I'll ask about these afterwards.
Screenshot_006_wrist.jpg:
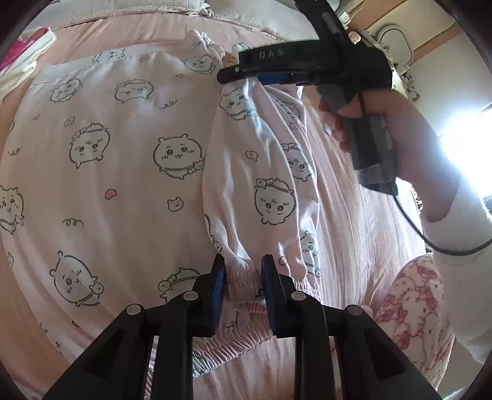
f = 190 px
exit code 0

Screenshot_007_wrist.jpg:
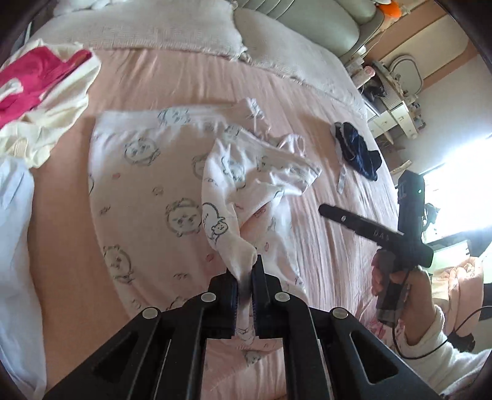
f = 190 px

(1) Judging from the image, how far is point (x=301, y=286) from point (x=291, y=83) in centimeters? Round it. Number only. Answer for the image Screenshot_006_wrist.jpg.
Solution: 23
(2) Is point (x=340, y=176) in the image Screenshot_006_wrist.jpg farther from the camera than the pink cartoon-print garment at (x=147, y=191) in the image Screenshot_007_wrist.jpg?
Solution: yes
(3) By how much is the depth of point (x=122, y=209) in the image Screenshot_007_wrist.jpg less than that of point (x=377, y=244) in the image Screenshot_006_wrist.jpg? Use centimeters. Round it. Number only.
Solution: 10
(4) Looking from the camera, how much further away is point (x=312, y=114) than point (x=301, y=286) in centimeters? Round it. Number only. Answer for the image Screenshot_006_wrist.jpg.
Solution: 15
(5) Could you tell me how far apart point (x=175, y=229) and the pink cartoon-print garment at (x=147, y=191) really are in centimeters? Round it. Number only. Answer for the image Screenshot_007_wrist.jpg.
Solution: 5
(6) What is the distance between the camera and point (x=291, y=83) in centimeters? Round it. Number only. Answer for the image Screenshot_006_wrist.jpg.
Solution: 19
